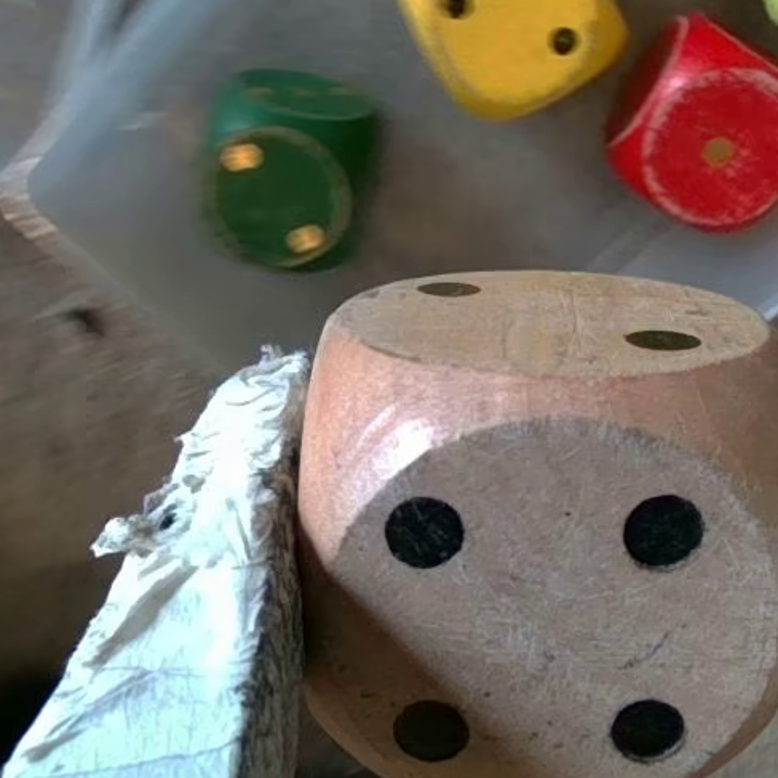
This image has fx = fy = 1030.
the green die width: 2 inches
